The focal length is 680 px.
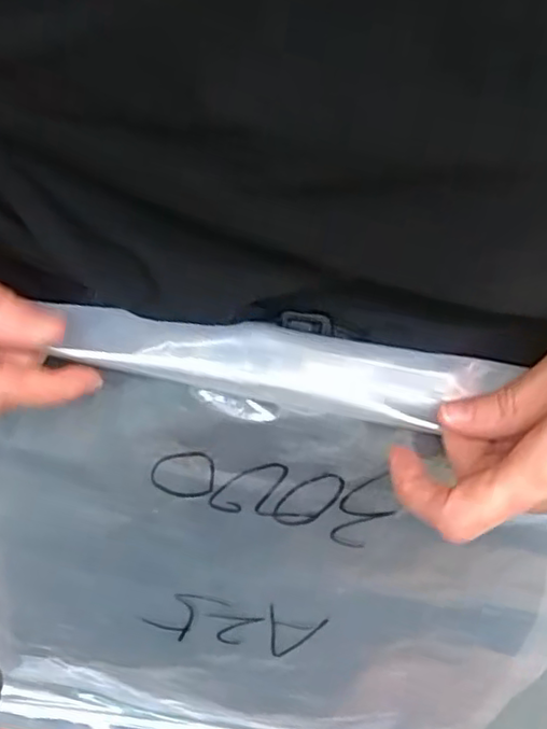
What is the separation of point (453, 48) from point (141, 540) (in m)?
0.222

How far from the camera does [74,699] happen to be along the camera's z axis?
1.281 ft

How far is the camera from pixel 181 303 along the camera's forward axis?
0.252 metres

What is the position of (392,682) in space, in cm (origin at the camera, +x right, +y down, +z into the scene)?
(6.5, 17.4, 34.1)

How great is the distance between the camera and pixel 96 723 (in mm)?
382

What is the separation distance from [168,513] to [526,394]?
15.4cm

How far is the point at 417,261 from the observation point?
213mm

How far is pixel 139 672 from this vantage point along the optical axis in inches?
13.88

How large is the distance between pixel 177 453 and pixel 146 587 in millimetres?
81

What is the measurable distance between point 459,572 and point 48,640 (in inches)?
8.64

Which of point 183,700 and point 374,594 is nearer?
point 374,594

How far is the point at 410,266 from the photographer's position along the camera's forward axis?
0.216 meters

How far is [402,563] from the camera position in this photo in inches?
11.58

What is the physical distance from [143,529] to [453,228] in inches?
7.21

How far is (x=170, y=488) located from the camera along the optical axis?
287 millimetres

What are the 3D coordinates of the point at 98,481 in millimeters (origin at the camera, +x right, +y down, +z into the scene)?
(-75, 53, 292)

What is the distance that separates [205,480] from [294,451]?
0.041 m

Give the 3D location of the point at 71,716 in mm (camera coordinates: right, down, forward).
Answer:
(-125, 216, 384)

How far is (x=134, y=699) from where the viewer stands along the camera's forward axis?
0.384 metres
